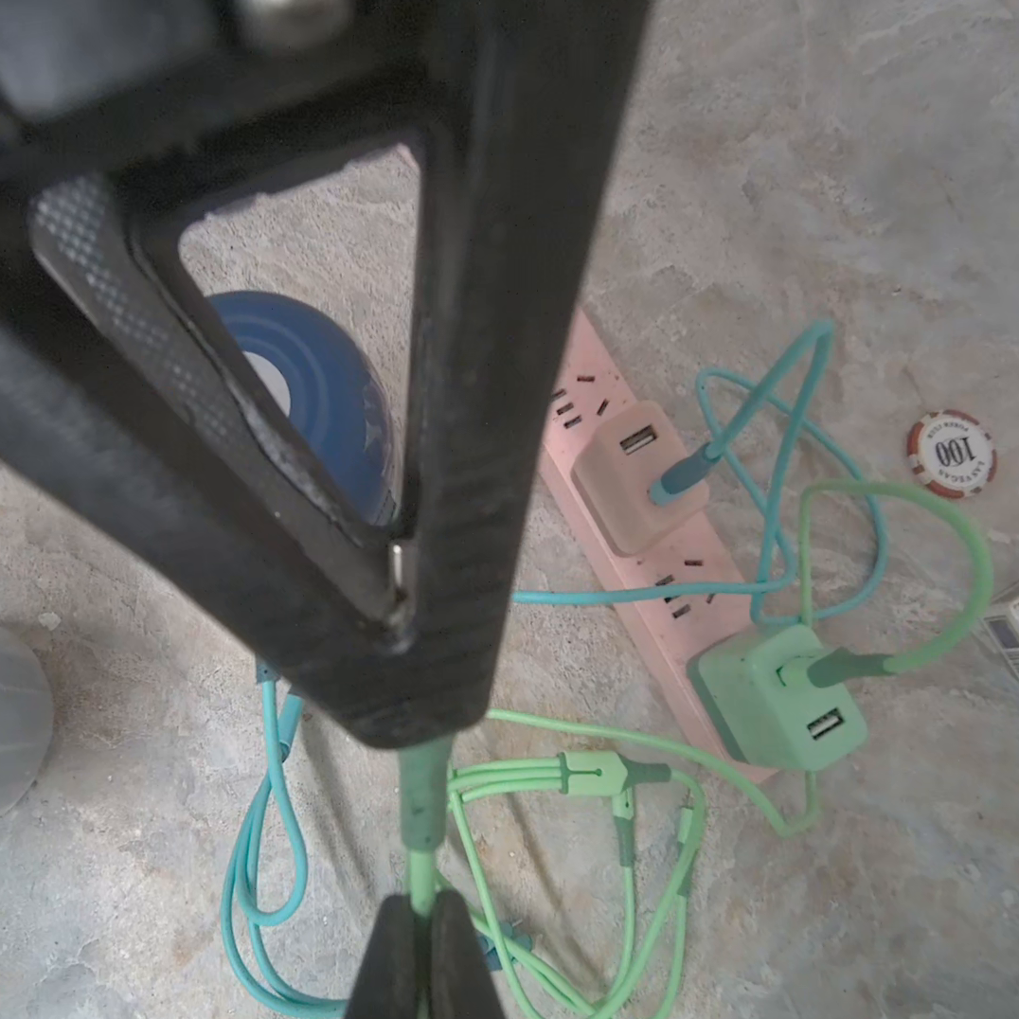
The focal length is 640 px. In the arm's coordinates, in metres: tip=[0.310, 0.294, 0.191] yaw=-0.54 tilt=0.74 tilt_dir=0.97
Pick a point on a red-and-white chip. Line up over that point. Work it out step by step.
Red-and-white chip: at (948, 439)
Going straight down, the gripper lands at: (399, 811)
Gap right in the image ≈ 0.261 m
Gap up in the image ≈ 0.160 m
Image right, in the arm's axes = (cos(yaw), sin(yaw)) = (cos(-0.54), sin(-0.54)) = (0.858, -0.514)
Image up, in the arm's axes = (-sin(yaw), cos(yaw)) = (0.514, 0.858)
Move = gap right × image right + gap up × image up = 0.261 × (0.858, -0.514) + 0.160 × (0.514, 0.858) = (0.306, 0.003) m
New position = tip + move = (0.310, 0.294) + (0.306, 0.003) = (0.616, 0.297) m
Length of the move = √(0.306² + 0.003²) = 0.306 m
Lined up to begin with (within 0.02 m)? 0.306 ≥ 0.02, so no
